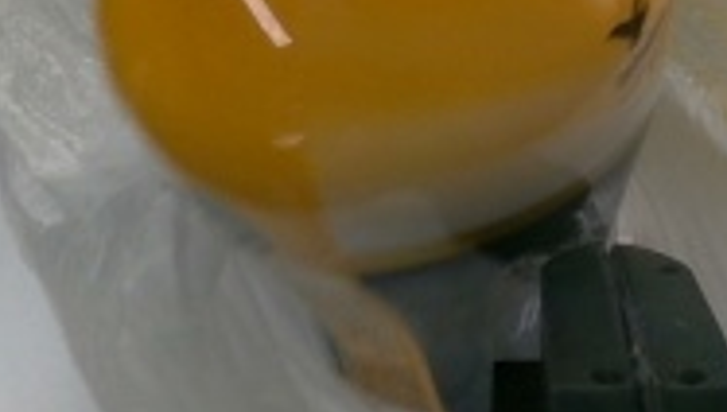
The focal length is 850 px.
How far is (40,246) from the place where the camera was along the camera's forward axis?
0.241 m

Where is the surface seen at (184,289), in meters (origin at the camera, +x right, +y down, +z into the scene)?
(-0.043, 0.021, 0.222)

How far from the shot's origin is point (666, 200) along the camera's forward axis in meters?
0.200

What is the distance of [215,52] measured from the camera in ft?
0.251

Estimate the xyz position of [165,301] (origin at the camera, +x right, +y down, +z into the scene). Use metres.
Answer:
(-0.048, 0.024, 0.222)

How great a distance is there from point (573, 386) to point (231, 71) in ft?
0.137

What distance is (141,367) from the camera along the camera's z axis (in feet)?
0.707

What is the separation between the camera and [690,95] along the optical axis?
216 mm

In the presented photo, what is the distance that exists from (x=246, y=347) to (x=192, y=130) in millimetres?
137

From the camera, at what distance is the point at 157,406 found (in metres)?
0.209

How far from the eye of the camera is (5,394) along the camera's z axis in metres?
0.221

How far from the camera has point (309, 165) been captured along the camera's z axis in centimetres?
7.9

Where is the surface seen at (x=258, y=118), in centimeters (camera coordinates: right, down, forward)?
(-0.9, -0.7, 7.7)

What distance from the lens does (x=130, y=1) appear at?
0.081 metres
